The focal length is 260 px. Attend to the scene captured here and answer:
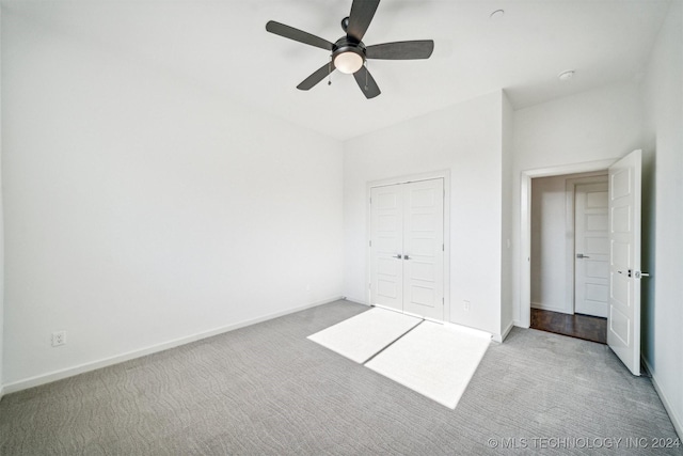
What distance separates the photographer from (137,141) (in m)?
2.69

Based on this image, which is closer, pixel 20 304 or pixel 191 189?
pixel 20 304

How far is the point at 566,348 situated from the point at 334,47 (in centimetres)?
381

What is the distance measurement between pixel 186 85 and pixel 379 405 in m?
3.80

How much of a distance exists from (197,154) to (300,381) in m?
2.74

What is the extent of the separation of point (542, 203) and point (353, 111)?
347 centimetres

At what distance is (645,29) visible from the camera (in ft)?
7.08

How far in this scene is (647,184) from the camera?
2.58 metres

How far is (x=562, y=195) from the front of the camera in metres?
4.18

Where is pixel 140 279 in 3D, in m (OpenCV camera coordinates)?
(-2.09, 0.53, 2.72)

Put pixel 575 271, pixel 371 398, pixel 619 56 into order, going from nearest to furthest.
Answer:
pixel 371 398
pixel 619 56
pixel 575 271

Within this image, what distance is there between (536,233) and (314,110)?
414 centimetres

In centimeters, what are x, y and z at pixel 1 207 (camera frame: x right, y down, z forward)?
(-266, -16, 205)

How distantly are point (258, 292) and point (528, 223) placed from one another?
3.85 metres

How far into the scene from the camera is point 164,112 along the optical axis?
2879mm

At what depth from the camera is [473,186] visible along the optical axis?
3.33 metres

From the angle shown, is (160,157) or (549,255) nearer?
(160,157)

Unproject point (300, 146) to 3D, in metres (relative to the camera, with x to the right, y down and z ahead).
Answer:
(-0.67, -1.32, 4.27)

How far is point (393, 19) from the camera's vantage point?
6.81ft

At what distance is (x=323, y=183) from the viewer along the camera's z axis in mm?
4664

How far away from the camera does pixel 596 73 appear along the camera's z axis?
9.11 feet

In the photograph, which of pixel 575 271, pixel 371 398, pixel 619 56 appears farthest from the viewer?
pixel 575 271

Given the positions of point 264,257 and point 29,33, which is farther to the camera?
point 264,257
